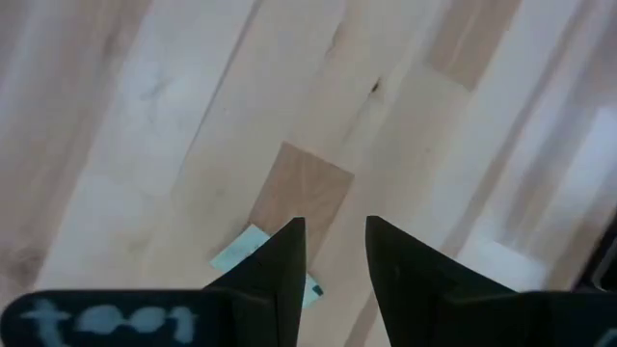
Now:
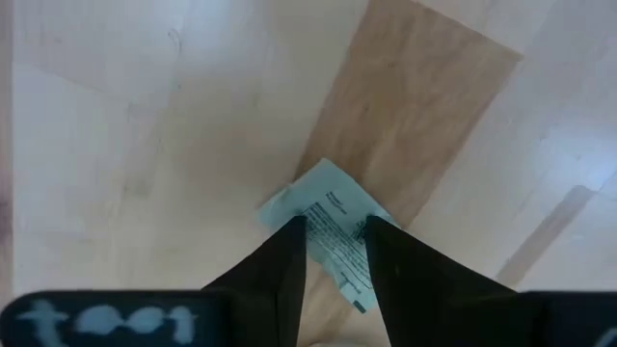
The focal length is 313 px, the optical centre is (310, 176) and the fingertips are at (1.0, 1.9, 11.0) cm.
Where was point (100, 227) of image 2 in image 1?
[109, 276]
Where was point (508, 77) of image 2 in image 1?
[350, 185]
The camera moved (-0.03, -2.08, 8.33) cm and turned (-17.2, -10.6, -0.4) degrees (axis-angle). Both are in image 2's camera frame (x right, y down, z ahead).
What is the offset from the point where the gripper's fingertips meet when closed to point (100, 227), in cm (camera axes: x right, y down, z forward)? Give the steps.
Same point in image 1: (109, 276)
Lens distortion: small
Without the rotation = (109, 276) rotated by (17.2, 10.6, 0.4) degrees = (189, 173)
Shift in x = 189 - 100 = 89 px
Pixels from centre = 189 - 310 = -121 px
Depth = (focal length * move right - pixels from centre * move ahead) / shift = (313 * (-0.03) - (-121) * 8.33) / 89 = (-9.39 - (-1007.93)) / 89 = 998.54 / 89 = 11.2 cm
Right of the camera = (x - centre x) * depth / focal length = (100 - 310) * 11.2 / 313 = -7.5 cm
Down from the camera = (y - centre y) * depth / focal length = (227 - 176) * 11.2 / 313 = 1.8 cm
From the fingertips = (right, down, depth) - fingertips = (-7.5, 1.8, 11.2) - (1.0, 1.9, 11.0) = (-8.5, -0.1, 0.2) cm
Would closing now pinch that exact spot? no
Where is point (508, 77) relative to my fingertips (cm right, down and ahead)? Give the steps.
Same point in image 1: (350, 185)
Lens distortion: small
Without the rotation = (350, 185) rotated by (17.2, 10.6, 0.4) degrees = (414, 87)
Shift in x = 414 - 508 = -94 px
Pixels from centre = 414 - 310 = 104 px
Depth = (focal length * move right - pixels from centre * move ahead) / shift = (313 * (-0.03) - 104 * 8.33) / (-94) = (-9.39 - 866.32) / (-94) = -875.71 / (-94) = 9.3 cm
Right of the camera = (x - centre x) * depth / focal length = (508 - 310) * 9.3 / 313 = 5.9 cm
Down from the camera = (y - centre y) * depth / focal length = (77 - 176) * 9.3 / 313 = -2.9 cm
From the fingertips = (right, down, depth) - fingertips = (5.9, -2.9, 9.3) - (1.0, 1.9, 11.0) = (4.9, -4.8, -1.7) cm
Would closing now pinch that exact spot? no
